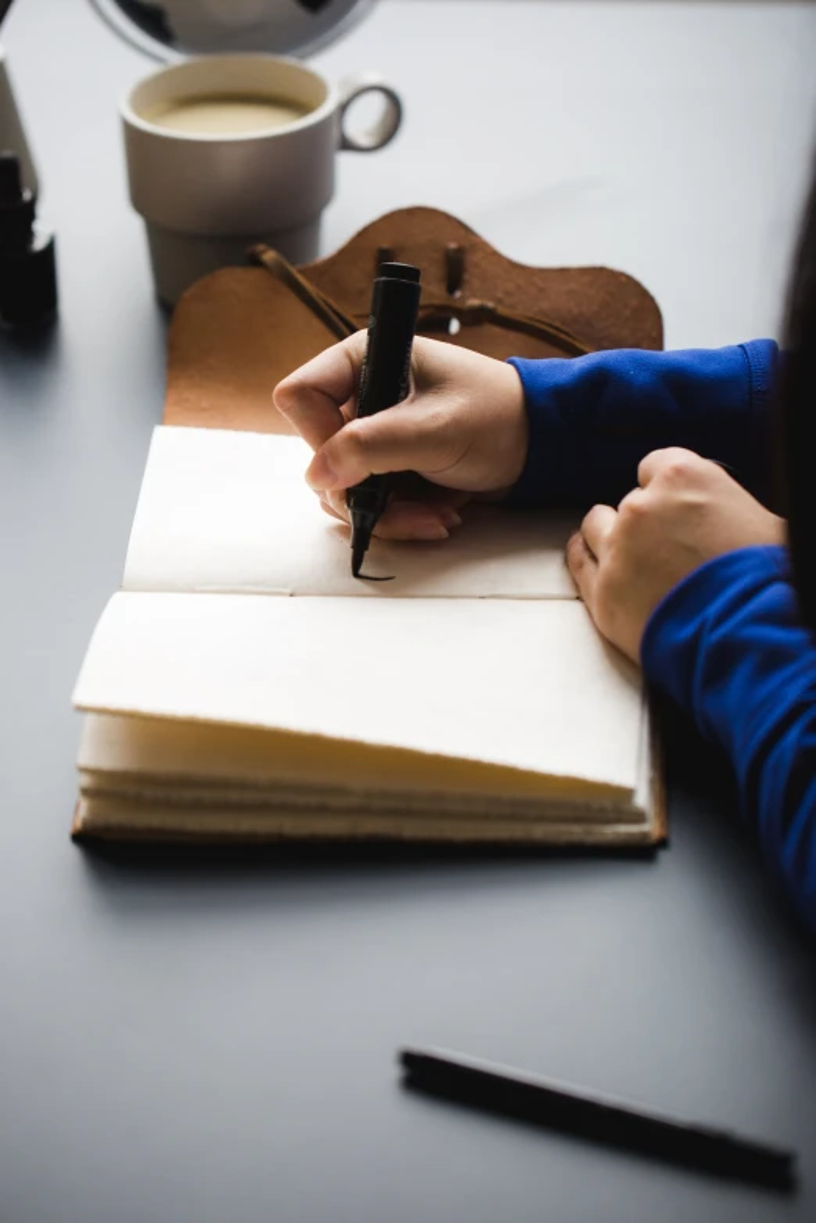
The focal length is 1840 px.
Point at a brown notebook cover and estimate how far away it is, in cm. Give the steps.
Pixel: (333, 302)
Opposite edges: (169, 358), (647, 297)
Size in the image = sqrt((647 - 169)**2 + (358 - 297)**2) = 482 px
True size ~ 19.6 cm
Distance from the camera = focal length * true size / size in the image = 1840 * 19.6 / 482 = 74.8 cm
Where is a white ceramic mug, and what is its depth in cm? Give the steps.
Pixel: (241, 164)
Opposite edges: (144, 217), (379, 80)
Size in the image = sqrt((379 - 144)**2 + (217 - 80)**2) = 272 px
True size ~ 11.5 cm
Distance from the camera = focal length * true size / size in the image = 1840 * 11.5 / 272 = 77.8 cm
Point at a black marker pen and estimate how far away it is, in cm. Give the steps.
Pixel: (383, 386)
Opposite edges: (355, 577), (399, 264)
Size in the image = sqrt((399 - 355)**2 + (577 - 264)**2) = 316 px
True size ~ 10.7 cm
Distance from the camera = focal length * true size / size in the image = 1840 * 10.7 / 316 = 62.3 cm
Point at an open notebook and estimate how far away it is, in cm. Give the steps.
Pixel: (350, 675)
Opposite edges: (102, 619), (646, 741)
Size in the image = sqrt((646 - 102)**2 + (741 - 619)**2) = 558 px
True size ~ 17.2 cm
Distance from the camera = focal length * true size / size in the image = 1840 * 17.2 / 558 = 56.7 cm
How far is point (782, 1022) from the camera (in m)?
0.515
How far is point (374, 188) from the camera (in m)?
0.923
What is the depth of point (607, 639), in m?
0.597
